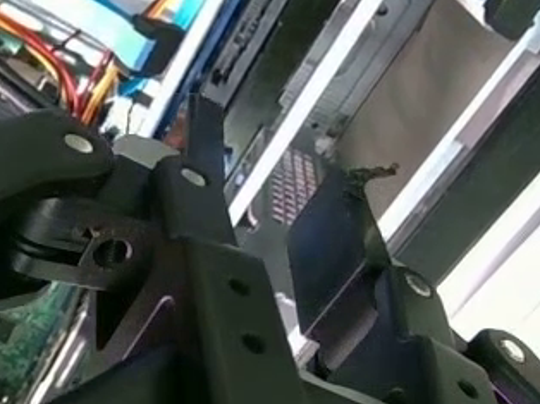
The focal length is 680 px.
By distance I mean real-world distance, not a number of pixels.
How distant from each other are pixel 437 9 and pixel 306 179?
9.8 centimetres

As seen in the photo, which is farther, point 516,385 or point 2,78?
point 2,78

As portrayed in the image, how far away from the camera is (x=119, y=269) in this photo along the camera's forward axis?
0.11 meters

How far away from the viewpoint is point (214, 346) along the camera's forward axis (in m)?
0.08

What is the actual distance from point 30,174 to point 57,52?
268 millimetres

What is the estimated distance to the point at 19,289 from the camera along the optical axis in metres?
0.11

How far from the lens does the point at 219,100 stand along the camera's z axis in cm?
21.0

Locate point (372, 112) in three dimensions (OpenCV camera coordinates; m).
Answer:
(0.050, -0.044, 0.346)

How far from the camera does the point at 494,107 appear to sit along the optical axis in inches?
7.71

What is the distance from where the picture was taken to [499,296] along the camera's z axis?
1.440ft

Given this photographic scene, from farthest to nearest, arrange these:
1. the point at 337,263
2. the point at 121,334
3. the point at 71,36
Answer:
the point at 71,36 > the point at 337,263 > the point at 121,334

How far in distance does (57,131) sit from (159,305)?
34 millimetres

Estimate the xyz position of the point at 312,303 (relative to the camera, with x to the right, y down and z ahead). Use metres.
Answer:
(0.008, 0.021, 0.140)

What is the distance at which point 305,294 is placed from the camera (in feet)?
0.47

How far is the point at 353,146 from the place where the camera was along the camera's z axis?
0.35 metres

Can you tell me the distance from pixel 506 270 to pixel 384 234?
0.24 m

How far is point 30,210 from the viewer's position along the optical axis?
0.10 m

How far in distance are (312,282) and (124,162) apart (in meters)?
0.05

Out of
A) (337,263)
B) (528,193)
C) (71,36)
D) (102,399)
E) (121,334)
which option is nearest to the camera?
(102,399)

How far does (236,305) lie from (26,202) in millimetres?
34

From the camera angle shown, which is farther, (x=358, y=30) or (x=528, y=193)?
(x=528, y=193)

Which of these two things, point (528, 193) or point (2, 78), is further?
point (528, 193)

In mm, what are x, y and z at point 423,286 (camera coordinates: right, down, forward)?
(27, 15, 125)
